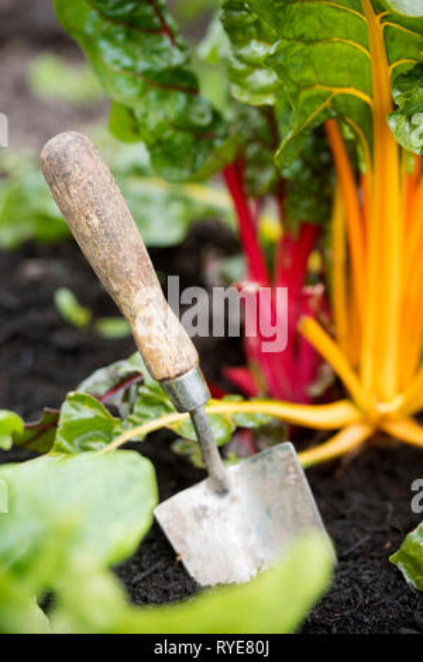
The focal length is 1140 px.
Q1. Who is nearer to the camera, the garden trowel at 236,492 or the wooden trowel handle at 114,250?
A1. the wooden trowel handle

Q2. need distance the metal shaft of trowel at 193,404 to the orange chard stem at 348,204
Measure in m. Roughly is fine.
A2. about 0.18 m

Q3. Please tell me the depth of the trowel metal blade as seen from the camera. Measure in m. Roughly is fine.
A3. about 0.64 m

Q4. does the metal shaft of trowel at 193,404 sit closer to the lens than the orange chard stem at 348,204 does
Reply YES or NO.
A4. YES

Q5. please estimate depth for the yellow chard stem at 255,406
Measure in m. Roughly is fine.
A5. about 0.66 m

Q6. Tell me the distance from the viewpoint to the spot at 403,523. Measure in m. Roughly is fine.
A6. about 0.65 m

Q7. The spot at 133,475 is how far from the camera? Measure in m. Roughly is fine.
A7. about 0.48 m

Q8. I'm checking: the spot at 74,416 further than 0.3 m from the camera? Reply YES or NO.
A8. YES

